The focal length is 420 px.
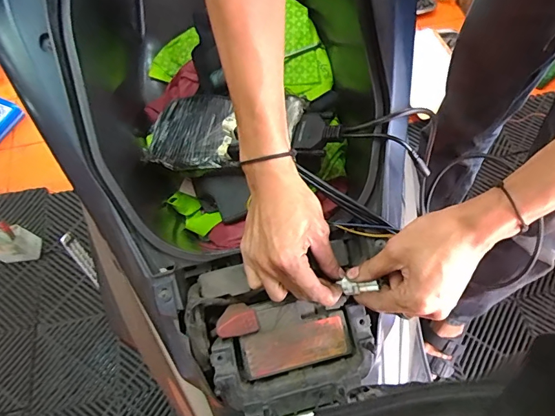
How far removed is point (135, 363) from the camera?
102.4 cm

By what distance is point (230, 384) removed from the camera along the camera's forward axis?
0.39m

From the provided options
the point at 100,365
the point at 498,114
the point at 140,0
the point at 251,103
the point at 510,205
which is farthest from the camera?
the point at 100,365

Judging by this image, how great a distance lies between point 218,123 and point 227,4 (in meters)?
0.20

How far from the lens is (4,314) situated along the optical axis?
43.05 inches

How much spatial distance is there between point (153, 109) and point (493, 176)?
985 mm

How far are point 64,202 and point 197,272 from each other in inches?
37.21

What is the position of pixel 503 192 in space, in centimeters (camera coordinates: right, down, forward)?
(17.9, -1.2, 31.6)

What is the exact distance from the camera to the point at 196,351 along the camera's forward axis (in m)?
0.41

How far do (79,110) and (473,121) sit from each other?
0.57 m

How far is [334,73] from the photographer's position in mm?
577

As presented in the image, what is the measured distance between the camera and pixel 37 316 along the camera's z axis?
109.3 centimetres

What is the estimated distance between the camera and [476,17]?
571 mm

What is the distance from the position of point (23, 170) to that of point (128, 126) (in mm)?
870

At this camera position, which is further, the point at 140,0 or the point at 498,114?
the point at 498,114

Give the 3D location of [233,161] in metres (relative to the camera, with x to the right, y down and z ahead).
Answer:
(-0.050, -0.053, 0.486)

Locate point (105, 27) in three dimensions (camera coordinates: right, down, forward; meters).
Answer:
(-0.207, -0.219, 0.523)

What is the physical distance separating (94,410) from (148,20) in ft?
2.79

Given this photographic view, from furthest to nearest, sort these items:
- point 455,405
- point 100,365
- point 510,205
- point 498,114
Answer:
1. point 100,365
2. point 498,114
3. point 510,205
4. point 455,405

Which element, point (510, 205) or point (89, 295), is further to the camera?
point (89, 295)

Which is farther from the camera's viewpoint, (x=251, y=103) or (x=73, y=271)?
(x=73, y=271)

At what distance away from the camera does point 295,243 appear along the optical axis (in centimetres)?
36.9

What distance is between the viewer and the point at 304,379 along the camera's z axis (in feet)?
1.33
